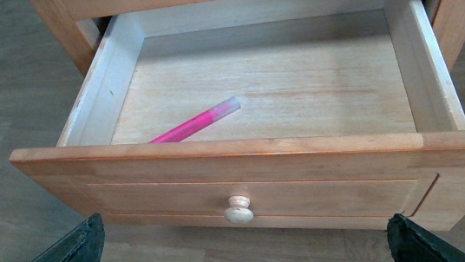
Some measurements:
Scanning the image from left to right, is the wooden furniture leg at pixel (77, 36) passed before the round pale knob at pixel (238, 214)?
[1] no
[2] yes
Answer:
[2]
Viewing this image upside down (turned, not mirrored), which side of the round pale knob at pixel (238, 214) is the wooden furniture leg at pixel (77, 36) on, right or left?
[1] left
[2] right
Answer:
[2]
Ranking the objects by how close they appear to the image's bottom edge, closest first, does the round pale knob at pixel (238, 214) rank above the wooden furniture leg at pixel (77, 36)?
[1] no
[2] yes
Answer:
[2]
